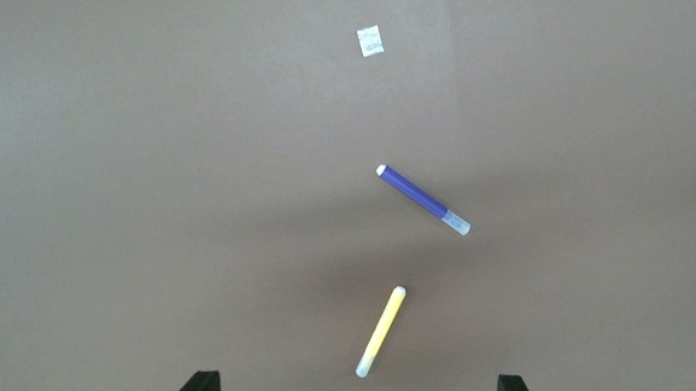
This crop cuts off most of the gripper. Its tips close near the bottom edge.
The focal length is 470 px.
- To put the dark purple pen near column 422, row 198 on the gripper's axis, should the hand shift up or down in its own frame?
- Up
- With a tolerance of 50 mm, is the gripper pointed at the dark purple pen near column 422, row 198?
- Nope
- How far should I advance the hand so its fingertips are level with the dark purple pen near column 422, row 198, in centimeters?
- Roughly 40.0 cm
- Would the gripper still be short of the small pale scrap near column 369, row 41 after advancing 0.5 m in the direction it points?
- Nope
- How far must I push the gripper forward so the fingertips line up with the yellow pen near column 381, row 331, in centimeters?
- Roughly 41.8 cm
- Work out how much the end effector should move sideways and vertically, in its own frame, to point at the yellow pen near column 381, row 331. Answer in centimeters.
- Left: 0.1 cm; down: 13.1 cm
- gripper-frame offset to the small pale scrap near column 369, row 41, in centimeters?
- Left: 1.3 cm; up: 21.7 cm; forward: 38.1 cm
